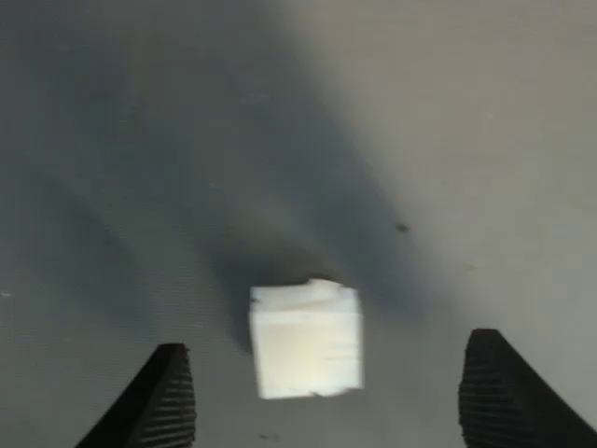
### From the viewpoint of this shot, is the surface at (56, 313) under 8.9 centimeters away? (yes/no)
No

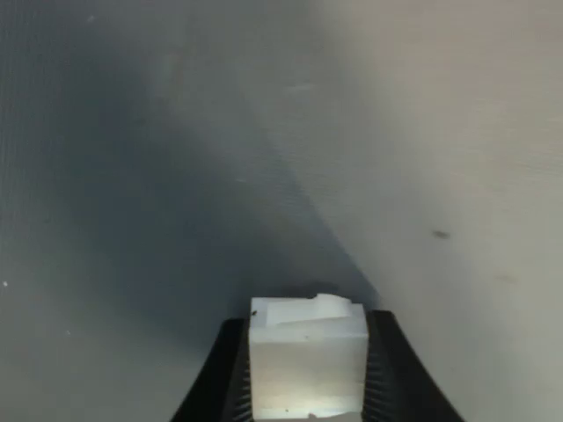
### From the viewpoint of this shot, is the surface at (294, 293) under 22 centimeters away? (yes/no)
Yes

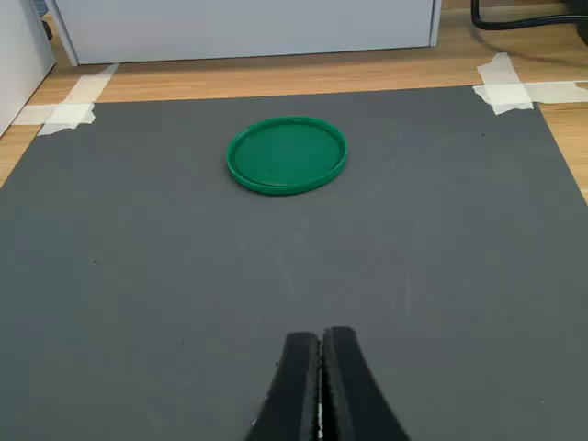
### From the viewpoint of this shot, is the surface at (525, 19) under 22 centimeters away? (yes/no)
No

